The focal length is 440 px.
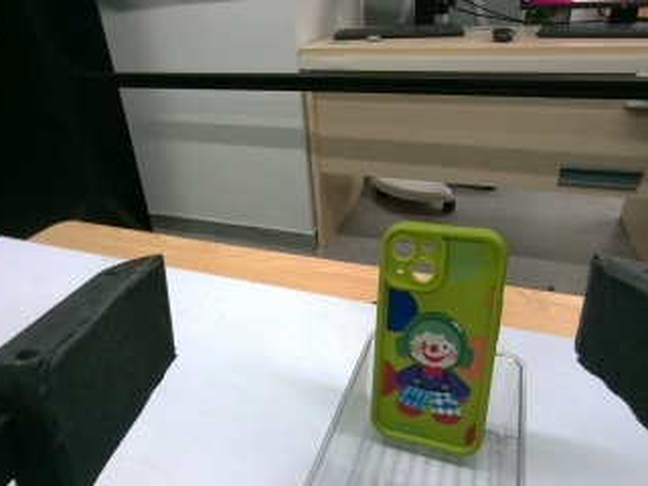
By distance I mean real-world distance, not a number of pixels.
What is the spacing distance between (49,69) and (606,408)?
1625 mm

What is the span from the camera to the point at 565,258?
1.621 metres

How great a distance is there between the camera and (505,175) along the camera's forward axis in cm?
137.0

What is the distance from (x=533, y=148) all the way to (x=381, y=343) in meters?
1.217

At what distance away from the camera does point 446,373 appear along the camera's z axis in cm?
27.9

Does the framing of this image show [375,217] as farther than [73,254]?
Yes

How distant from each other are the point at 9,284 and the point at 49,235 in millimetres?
164

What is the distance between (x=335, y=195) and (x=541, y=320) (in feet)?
4.642

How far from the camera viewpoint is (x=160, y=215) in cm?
196.2

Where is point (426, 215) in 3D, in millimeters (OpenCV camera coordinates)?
(464, -124, 1980)

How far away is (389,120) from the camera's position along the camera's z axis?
1407mm

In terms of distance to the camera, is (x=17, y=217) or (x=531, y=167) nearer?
(x=531, y=167)

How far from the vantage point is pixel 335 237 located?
72.87 inches

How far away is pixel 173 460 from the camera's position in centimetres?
30.8

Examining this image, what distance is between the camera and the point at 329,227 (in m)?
1.794

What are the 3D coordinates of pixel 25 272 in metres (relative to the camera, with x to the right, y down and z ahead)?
(-0.364, 0.036, 0.542)

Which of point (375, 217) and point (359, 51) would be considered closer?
point (359, 51)
